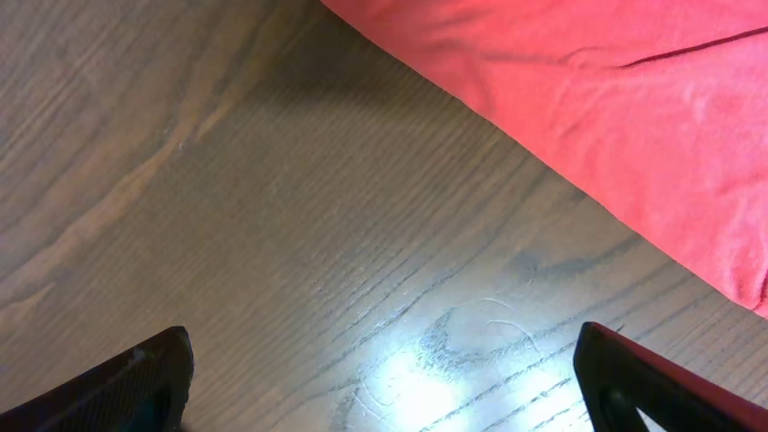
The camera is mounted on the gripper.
Give me the fingertip distance to the red garment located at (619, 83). Round it.
Roughly 20 cm.
